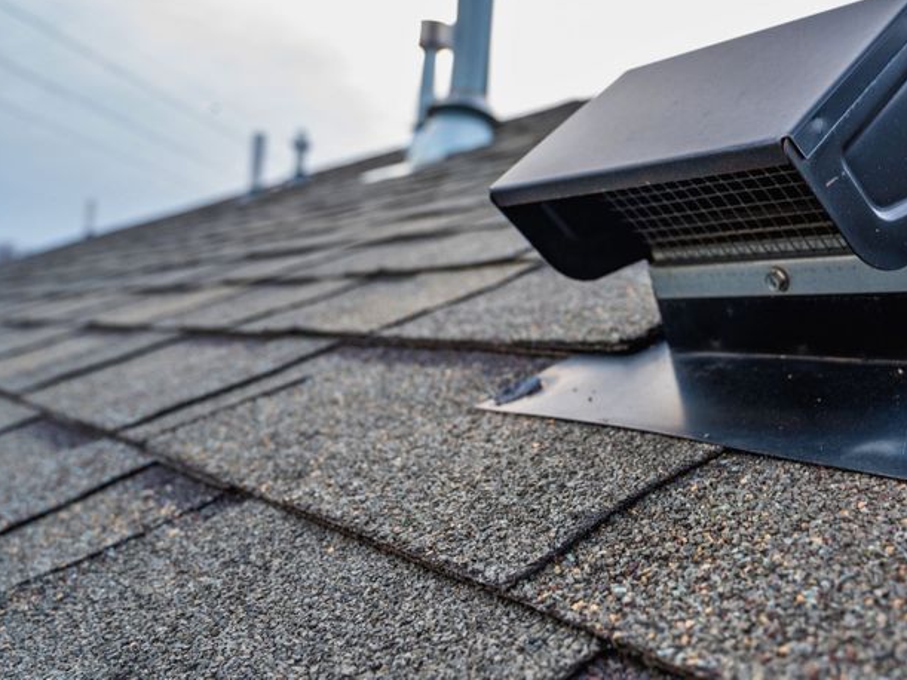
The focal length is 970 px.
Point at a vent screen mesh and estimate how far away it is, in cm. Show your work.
Location: (729, 216)
Opposite edges: (607, 201), (833, 224)
Span in the image = sqrt((833 - 607)^2 + (224 - 201)^2) = 227 px
True span ≈ 9.6 cm
Depth = focal length * true span / span in the image = 970 * 9.6 / 227 = 41.0 cm
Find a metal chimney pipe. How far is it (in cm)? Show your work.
Location: (431, 49)
Opposite edges: (416, 129), (437, 21)
Span in the image = sqrt((437 - 416)^2 + (129 - 21)^2) = 110 px
True span ≈ 28.3 cm
Depth = focal length * true span / span in the image = 970 * 28.3 / 110 = 249.6 cm
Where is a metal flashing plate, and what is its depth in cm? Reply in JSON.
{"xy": [848, 414], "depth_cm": 38.2}
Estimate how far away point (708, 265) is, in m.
0.450
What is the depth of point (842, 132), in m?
0.330
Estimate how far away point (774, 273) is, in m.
0.423
